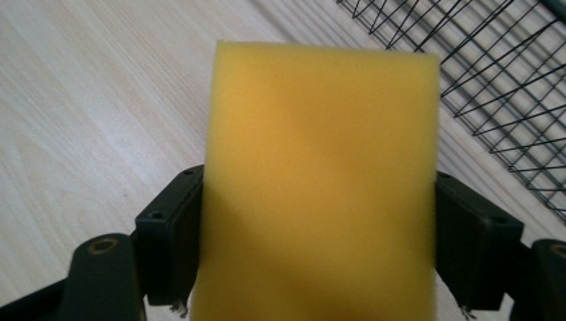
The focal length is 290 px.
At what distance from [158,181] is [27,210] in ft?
0.24

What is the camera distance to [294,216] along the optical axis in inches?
3.17

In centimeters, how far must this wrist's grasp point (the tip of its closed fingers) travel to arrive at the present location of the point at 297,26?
10.2

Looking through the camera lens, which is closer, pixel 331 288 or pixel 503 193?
pixel 331 288

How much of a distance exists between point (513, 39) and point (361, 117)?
147 mm

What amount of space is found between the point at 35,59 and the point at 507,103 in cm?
27.2

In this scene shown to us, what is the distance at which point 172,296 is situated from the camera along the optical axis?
6.9 cm

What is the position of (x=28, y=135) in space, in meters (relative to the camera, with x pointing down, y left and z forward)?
(-0.014, 0.144, 0.163)

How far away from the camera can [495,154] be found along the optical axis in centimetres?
15.7

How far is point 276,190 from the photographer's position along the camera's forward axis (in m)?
0.08

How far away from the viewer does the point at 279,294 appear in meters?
0.08

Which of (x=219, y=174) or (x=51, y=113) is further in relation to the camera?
(x=51, y=113)

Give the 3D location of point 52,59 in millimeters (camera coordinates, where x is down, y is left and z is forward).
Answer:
(-59, 135, 170)

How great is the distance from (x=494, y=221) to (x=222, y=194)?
0.07 metres

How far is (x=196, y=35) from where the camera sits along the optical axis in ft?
0.56

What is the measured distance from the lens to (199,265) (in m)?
0.08

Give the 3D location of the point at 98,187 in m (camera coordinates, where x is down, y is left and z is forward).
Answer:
(0.015, 0.101, 0.159)

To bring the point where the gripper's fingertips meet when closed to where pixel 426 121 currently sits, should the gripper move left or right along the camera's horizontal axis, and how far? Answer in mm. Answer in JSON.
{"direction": "right", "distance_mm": 33}

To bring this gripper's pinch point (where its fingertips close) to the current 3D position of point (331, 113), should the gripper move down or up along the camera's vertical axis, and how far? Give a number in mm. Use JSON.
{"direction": "up", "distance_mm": 20}

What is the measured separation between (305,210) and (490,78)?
0.490 ft

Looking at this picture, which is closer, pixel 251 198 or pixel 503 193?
pixel 251 198

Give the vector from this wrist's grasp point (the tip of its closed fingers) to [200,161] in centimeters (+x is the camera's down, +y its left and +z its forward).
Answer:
(-0.6, 5.4, 4.7)

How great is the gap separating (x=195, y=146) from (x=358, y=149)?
105 mm

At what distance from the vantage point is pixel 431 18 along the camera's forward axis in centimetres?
16.7

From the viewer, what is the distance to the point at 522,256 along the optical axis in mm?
64
